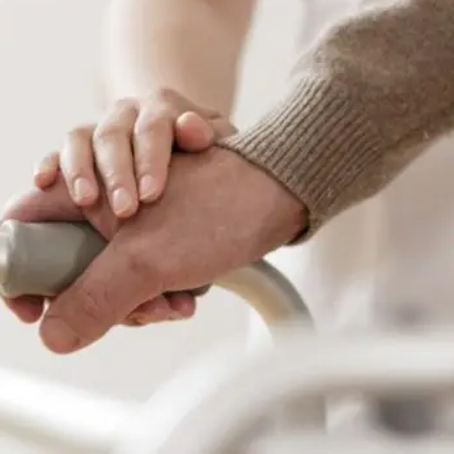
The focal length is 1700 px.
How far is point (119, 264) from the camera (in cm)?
97.1
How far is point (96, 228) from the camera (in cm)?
98.9
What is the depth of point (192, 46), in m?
1.242
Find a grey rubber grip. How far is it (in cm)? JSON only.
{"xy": [50, 257], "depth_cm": 95.6}
